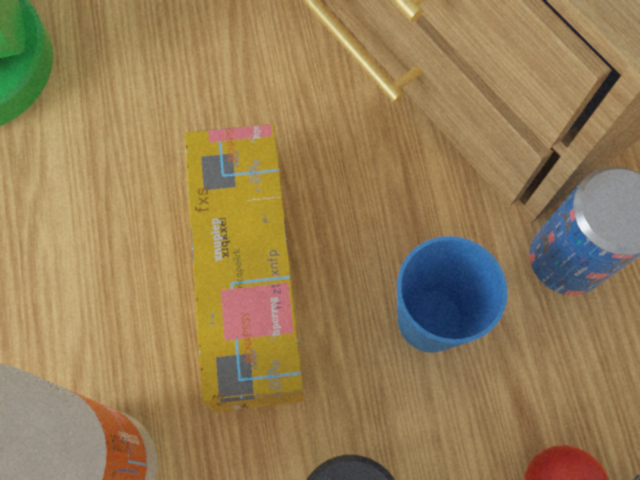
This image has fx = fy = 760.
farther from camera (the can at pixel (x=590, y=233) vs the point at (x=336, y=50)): The point at (x=336, y=50).
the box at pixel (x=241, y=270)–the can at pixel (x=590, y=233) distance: 249mm.
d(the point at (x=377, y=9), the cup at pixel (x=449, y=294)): 241mm.
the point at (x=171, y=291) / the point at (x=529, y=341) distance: 297mm.
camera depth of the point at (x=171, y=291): 629mm.
